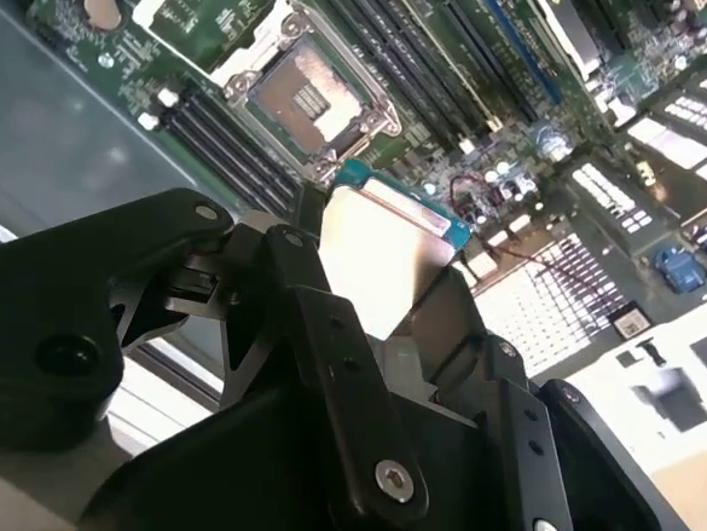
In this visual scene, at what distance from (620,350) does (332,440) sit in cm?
18.2

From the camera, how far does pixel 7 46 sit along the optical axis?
0.839 feet

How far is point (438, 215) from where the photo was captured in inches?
5.46

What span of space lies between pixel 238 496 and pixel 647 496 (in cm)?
7.6

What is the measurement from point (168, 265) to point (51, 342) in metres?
0.033

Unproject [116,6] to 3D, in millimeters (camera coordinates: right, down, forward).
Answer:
(-132, -145, 267)

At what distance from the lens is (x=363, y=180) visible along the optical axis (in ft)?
0.438

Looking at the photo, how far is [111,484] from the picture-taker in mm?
56

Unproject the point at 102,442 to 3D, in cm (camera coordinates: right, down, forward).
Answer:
(-3.3, 2.3, 6.2)

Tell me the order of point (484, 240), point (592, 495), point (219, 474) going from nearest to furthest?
point (219, 474), point (592, 495), point (484, 240)

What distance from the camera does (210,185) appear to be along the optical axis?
12.74 inches

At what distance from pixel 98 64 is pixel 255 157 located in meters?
0.106

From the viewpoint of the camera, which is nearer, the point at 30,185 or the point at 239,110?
the point at 30,185

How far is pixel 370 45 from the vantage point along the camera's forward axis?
0.894ft

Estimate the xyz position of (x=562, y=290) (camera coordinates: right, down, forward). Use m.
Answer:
(0.118, 0.014, 0.267)

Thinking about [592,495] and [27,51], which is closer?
[592,495]

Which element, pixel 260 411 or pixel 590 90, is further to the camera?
pixel 590 90

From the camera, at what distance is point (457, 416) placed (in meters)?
0.093

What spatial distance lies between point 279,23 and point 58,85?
0.130 m

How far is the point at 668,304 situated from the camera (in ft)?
0.671

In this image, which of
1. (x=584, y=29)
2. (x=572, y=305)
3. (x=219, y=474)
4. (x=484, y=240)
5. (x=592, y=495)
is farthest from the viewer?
(x=484, y=240)

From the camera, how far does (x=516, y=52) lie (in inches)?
10.84

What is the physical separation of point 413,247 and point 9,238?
0.154 meters
